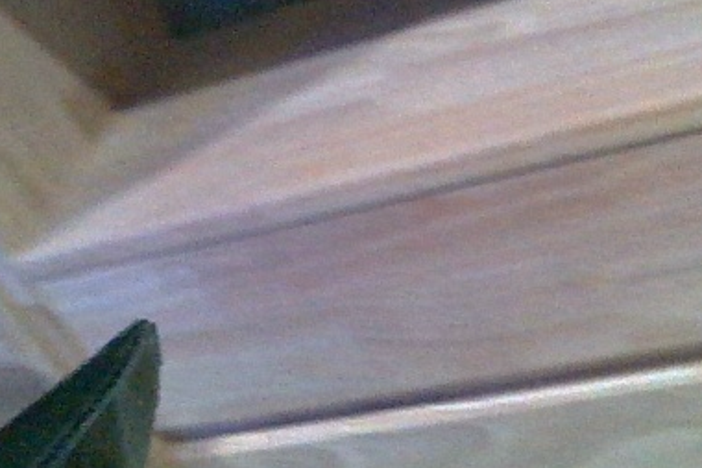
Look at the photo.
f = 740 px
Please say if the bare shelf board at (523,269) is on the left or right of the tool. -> right
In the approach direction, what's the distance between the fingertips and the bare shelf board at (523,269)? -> 22.3 cm.
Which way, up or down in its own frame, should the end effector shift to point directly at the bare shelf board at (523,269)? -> Down.
